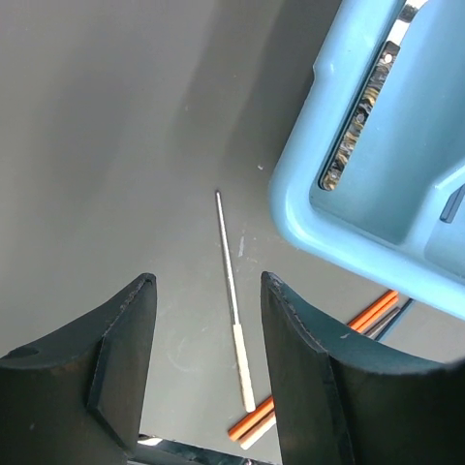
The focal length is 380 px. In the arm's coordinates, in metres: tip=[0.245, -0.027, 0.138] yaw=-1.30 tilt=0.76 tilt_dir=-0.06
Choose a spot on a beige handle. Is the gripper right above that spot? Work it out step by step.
Beige handle: at (239, 341)
Spot straight below the gripper: (157, 233)
Error right in the picture ≈ 0.063 m
Error up in the picture ≈ -0.091 m
Picture right, in the arm's axes = (cos(yaw), sin(yaw)) = (cos(-1.30), sin(-1.30)) = (0.267, -0.964)
Picture up, in the arm's axes = (-sin(yaw), cos(yaw)) = (0.964, 0.267)
Move = error right × picture right + error up × picture up = 0.063 × (0.267, -0.964) + (-0.091) × (0.964, 0.267) = (-0.071, -0.085) m
Target = tip + move = (0.245, -0.027) + (-0.071, -0.085) = (0.174, -0.112) m
Distance to move = √((-0.071)² + (-0.085)²) = 0.111 m
Lined up (within 0.02 m)? 0.111 ≥ 0.02, so no
